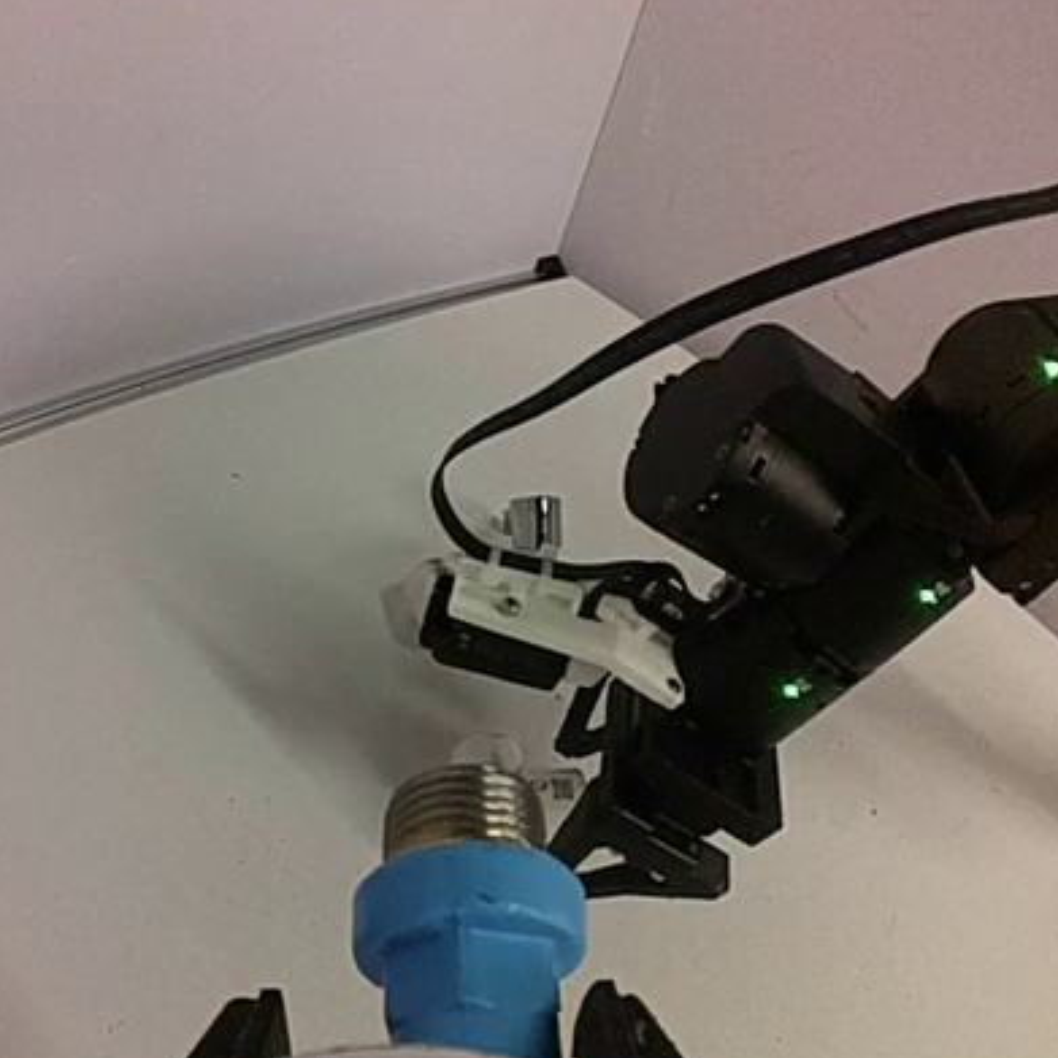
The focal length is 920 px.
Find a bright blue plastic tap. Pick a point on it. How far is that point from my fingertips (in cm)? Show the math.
Where the fingertips would meet: pixel (445, 1029), depth ≈ 9.4 cm
Bright blue plastic tap: pixel (466, 937), depth ≈ 9.0 cm
Ahead = object depth − fingertip depth = 9.0 − 9.4 = -0.4 cm
Right of the fingertips ≈ 0.2 cm
Down from the fingertips ≈ -1.3 cm
Straight-line distance = √(ahead² + right² + down²) = √((-0.4)² + 0.2² + (-1.3)²) = 1.4 cm
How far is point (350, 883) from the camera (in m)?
0.39
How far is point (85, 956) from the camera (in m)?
0.33
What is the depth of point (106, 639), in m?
0.45
